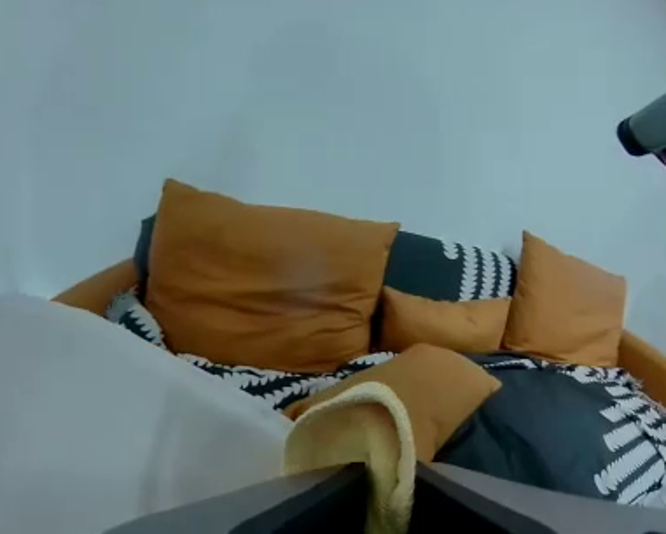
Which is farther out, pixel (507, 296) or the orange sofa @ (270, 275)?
Pixel (507, 296) is the more distant one.
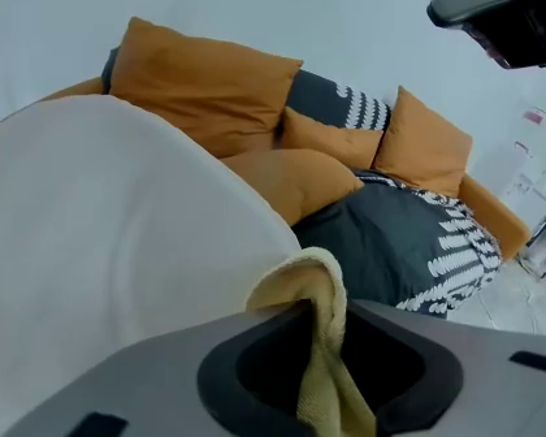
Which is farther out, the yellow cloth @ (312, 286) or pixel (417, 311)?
Pixel (417, 311) is the more distant one.
